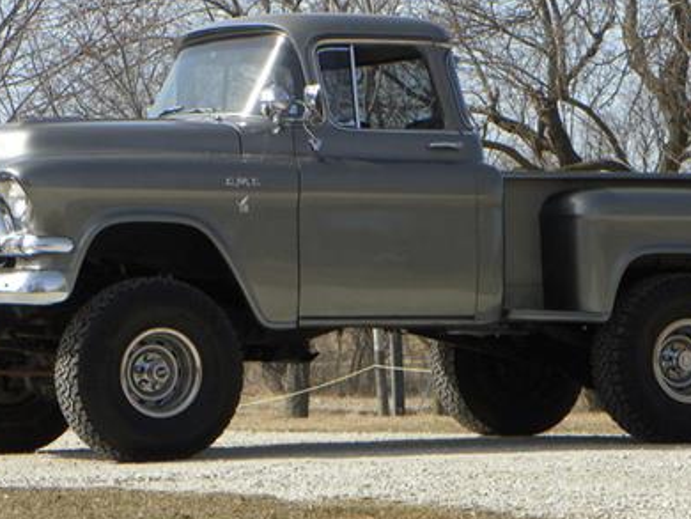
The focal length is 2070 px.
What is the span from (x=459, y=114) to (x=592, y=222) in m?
1.04

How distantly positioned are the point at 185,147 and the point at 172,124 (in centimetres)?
23

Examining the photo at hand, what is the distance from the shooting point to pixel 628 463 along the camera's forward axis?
10.9 metres

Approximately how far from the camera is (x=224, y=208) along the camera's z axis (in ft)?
38.2

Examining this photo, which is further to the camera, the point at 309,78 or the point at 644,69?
the point at 644,69

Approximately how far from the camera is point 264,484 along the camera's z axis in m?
10.3

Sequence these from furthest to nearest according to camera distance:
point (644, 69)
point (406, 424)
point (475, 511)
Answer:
point (644, 69) → point (406, 424) → point (475, 511)

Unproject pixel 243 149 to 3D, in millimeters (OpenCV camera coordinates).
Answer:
(-580, -625, 11775)

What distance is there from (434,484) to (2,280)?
2734 millimetres

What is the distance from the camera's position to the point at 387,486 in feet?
33.2

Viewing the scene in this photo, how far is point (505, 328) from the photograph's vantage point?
12.9 m

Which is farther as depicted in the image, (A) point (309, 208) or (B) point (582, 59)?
(B) point (582, 59)

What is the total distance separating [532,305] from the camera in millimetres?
12874

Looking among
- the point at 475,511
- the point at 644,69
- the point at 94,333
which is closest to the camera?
the point at 475,511

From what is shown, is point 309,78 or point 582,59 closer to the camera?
point 309,78

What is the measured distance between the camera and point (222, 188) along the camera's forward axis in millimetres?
11626

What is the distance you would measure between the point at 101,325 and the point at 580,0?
51.6ft

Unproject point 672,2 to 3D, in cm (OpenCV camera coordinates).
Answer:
(404, -318, 2560)

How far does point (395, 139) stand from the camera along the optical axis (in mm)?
12244

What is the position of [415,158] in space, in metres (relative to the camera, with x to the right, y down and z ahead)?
(0.41, -0.60, 12.26)

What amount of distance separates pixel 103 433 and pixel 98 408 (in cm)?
14

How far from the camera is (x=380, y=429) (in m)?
18.6

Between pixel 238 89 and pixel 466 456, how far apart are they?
258 centimetres
